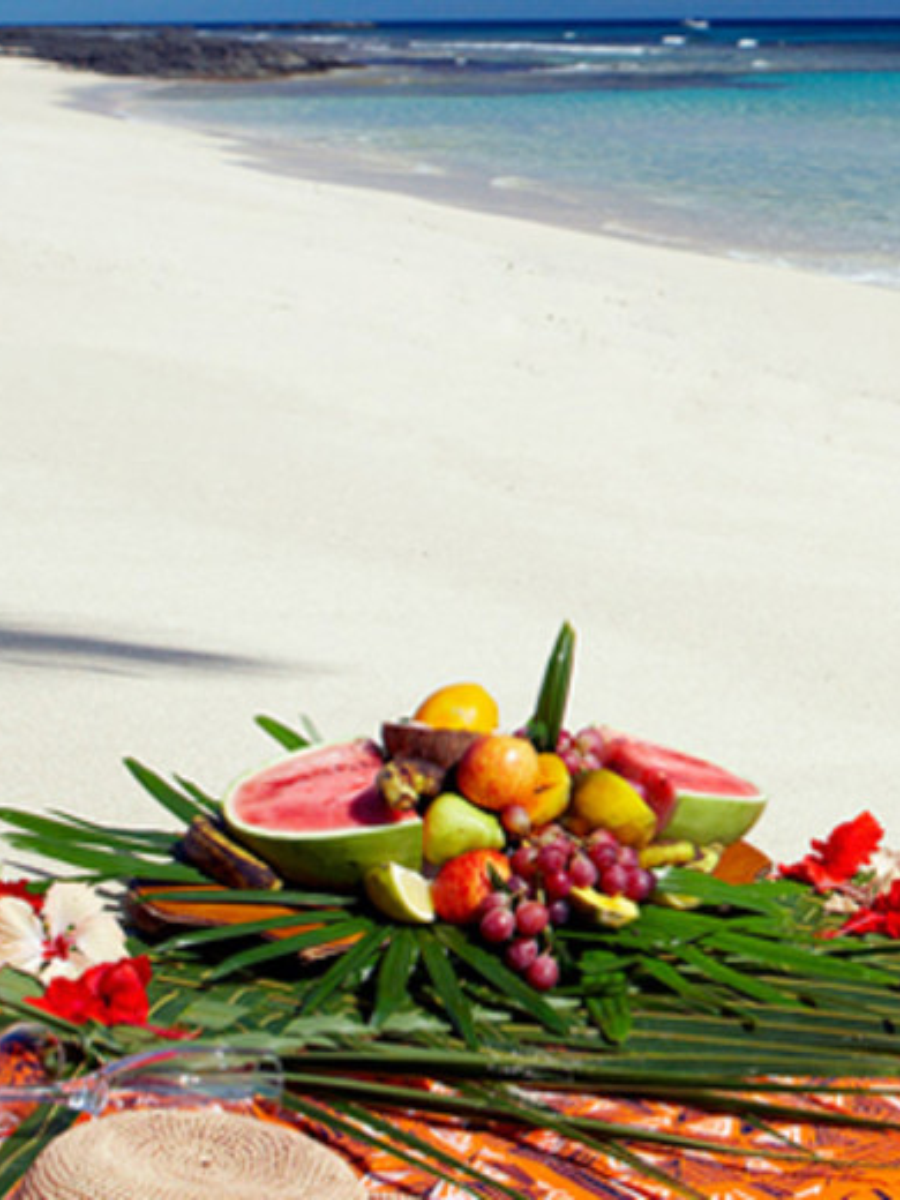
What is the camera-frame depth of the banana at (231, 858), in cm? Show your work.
Edge pixels: (193, 820), (280, 889)
Actual span parallel to the image plane ≈ 17.5 cm
Span in the image = √((280 - 193)² + (889 - 820)²) = 111 px
Focal length ≈ 1610 px
Depth = focal length × actual span / span in the image = 1610 × 17.5 / 111 = 253.8 cm
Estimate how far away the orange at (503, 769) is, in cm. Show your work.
Edge pixels: (455, 775), (541, 775)
Actual span parallel to the image plane ≈ 13.3 cm
Span in the image = 541 - 455 = 86 px
Depth = focal length × actual span / span in the image = 1610 × 13.3 / 86 = 249.0 cm
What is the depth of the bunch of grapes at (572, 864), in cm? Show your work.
Edge pixels: (513, 871), (650, 871)
Actual span parallel to the image plane ≈ 20.4 cm
Span in the image = 650 - 513 = 137 px
Depth = focal length × actual span / span in the image = 1610 × 20.4 / 137 = 239.7 cm
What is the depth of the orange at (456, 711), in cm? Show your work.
Edge pixels: (414, 713), (499, 723)
Actual span parallel to the image plane ≈ 14.2 cm
Span in the image = √((499 - 414)² + (723 - 713)²) = 86 px
Depth = focal length × actual span / span in the image = 1610 × 14.2 / 86 = 265.8 cm
